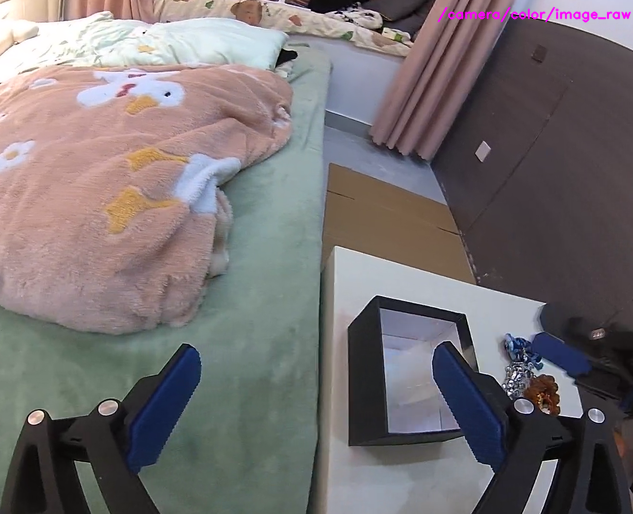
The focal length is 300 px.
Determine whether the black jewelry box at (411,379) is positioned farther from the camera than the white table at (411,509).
yes
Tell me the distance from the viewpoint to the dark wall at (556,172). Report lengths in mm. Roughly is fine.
around 787 millimeters
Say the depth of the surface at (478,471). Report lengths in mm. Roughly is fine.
around 211 millimeters
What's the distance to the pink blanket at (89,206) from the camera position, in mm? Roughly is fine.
around 186 millimeters
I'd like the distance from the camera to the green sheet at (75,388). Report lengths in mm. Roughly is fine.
around 163 millimeters
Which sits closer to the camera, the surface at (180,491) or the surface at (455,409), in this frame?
the surface at (455,409)
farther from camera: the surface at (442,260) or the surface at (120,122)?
the surface at (442,260)
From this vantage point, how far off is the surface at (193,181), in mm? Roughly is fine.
around 260 millimeters
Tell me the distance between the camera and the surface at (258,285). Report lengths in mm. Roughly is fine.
around 290 millimeters
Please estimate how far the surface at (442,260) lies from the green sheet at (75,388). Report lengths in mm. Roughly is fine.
around 1240 millimeters
